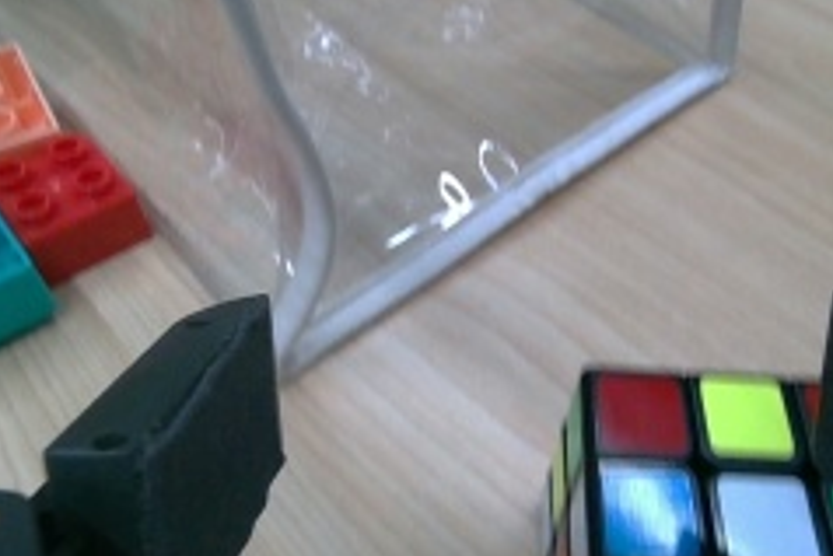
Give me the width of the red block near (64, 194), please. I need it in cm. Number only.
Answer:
2.9
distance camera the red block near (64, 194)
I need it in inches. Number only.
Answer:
8.2
